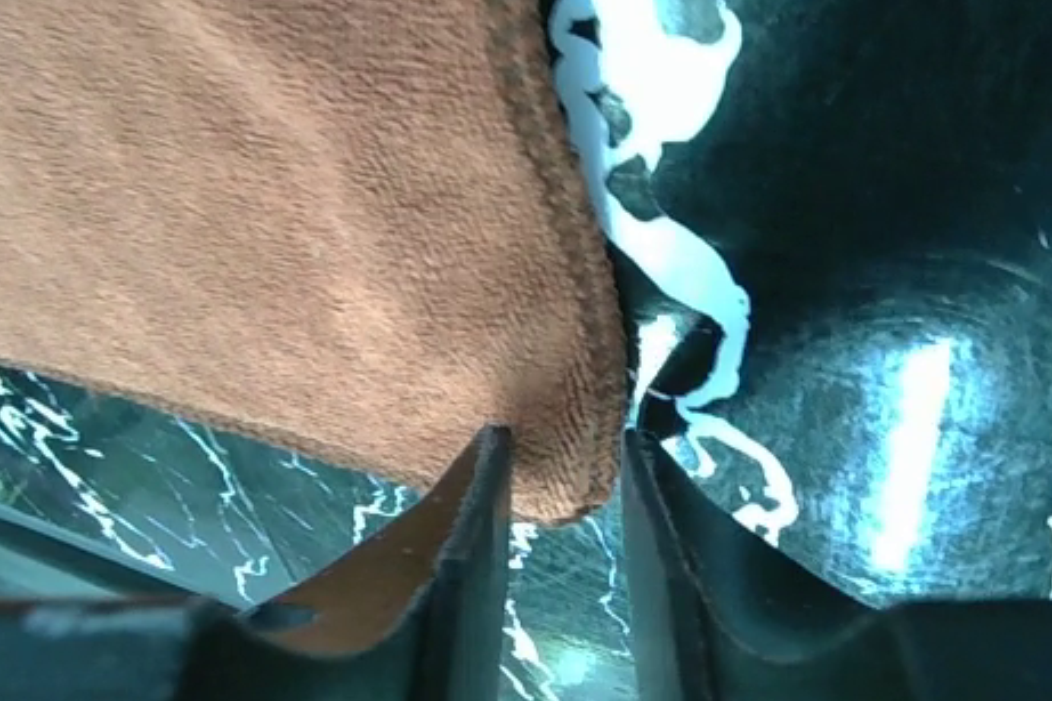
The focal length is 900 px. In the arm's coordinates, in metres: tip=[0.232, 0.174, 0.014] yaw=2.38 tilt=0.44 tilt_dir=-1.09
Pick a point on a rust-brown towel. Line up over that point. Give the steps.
Rust-brown towel: at (204, 144)
Spot straight below the gripper: (565, 446)
Offset right in the image ≈ -0.063 m
Offset up in the image ≈ 0.042 m
Image right, in the arm's axes = (cos(yaw), sin(yaw)) = (cos(2.38), sin(2.38)) = (-0.724, 0.690)
Image up, in the arm's axes = (-sin(yaw), cos(yaw)) = (-0.690, -0.724)
Move = offset right * image right + offset up * image up = -0.063 * (-0.724, 0.690) + 0.042 * (-0.690, -0.724) = (0.017, -0.074) m
Goal = tip + move = (0.232, 0.174) + (0.017, -0.074) = (0.249, 0.100) m
Length of the move = sqrt(0.017^2 + (-0.074)^2) = 0.076 m
Already lined up (within 0.02 m)? 0.076 >= 0.02, so no
